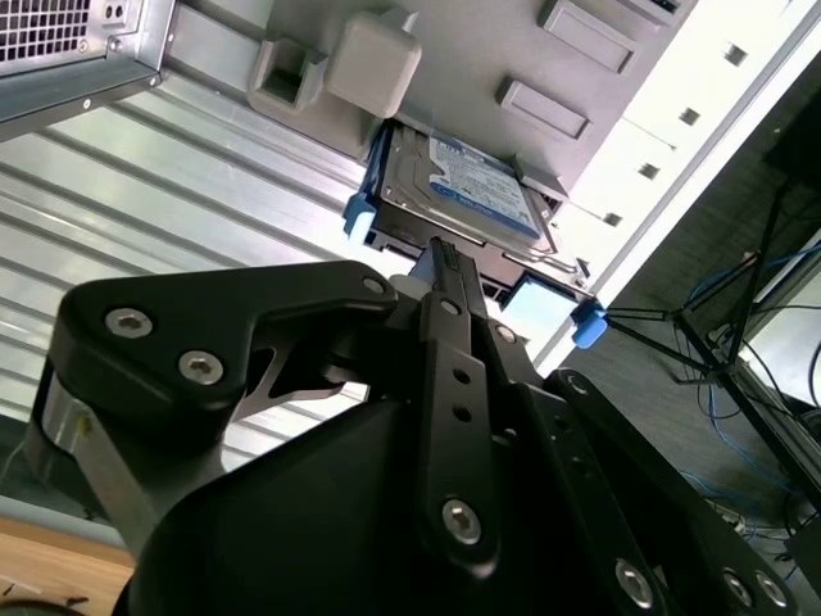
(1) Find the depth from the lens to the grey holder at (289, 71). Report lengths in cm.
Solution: 29.6
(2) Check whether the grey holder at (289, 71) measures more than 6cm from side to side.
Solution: no
